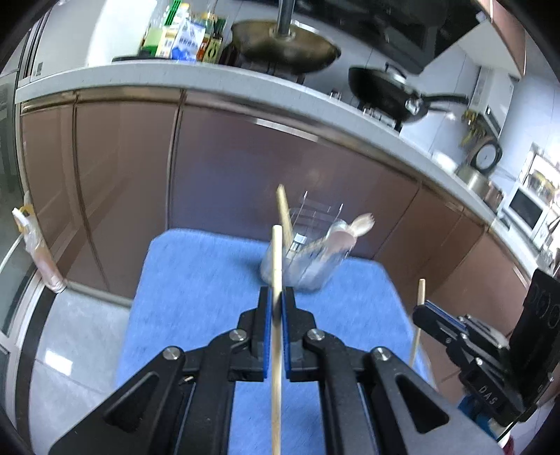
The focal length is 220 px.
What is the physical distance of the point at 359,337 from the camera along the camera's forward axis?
371mm

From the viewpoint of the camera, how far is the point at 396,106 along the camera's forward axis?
1.658ft

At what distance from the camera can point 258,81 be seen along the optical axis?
276 mm

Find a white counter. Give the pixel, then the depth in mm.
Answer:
[140, 77], 231 mm

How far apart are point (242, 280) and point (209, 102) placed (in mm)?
328

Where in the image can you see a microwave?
(525,210)

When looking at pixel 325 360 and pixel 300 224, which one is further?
pixel 300 224

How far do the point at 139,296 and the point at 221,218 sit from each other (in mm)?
235

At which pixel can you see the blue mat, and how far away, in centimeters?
[196, 280], 36.3 centimeters

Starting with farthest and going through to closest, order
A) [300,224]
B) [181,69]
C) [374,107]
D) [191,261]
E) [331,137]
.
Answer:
[374,107]
[300,224]
[191,261]
[331,137]
[181,69]

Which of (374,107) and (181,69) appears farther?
(374,107)

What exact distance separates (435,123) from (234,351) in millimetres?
1367

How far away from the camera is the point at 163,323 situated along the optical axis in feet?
0.916

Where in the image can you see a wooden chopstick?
[277,266]

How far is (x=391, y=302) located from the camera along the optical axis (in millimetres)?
474

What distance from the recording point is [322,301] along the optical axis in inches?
16.45

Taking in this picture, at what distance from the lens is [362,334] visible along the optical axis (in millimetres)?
377

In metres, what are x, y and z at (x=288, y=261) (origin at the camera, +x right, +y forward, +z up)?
(0.020, 0.372, -0.045)

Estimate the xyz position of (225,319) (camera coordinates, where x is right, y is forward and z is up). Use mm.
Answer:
(-84, 325, -137)

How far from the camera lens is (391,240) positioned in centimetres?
56.5

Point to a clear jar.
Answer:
(305, 263)

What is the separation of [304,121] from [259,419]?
1.542ft
